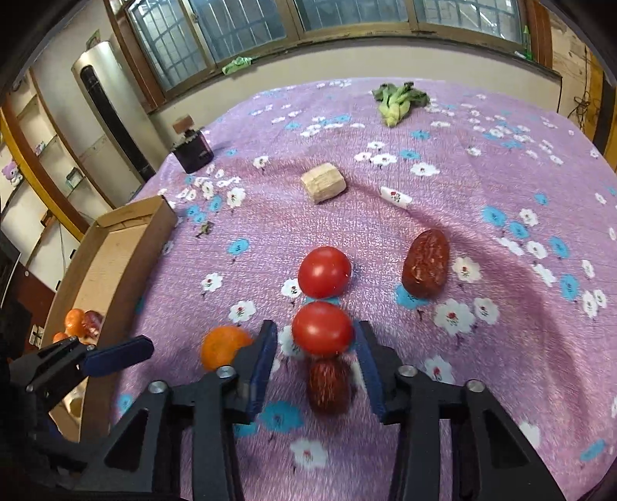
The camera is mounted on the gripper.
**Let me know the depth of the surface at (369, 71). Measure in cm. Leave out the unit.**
84.1

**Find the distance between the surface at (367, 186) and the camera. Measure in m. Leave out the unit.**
0.181

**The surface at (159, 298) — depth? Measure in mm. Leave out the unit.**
188

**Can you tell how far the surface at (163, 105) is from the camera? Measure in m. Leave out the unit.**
1.275

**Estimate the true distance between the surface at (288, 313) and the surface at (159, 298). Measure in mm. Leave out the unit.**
135

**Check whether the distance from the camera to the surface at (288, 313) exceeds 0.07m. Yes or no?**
yes

